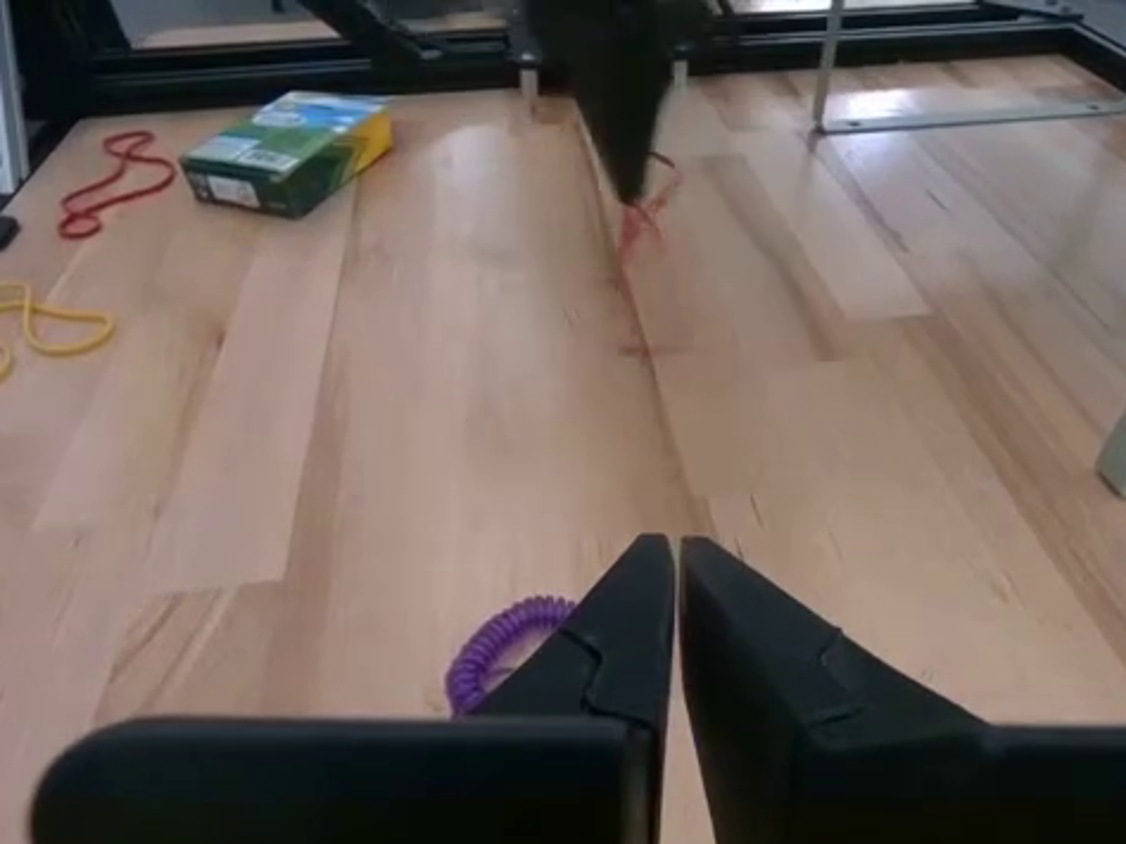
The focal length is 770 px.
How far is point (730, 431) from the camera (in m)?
0.297
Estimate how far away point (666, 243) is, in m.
0.397
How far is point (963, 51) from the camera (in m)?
0.588
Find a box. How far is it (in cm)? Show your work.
Position in the image: (281, 158)
Endpoints: (213, 202), (383, 103)
Apparent span = sqrt((383 - 213)^2 + (202 - 103)^2) = 197 px
Real span: about 11.5 cm
Distance from the camera = focal length * real span / apparent span = 770 * 11.5 / 197 = 44.9 cm
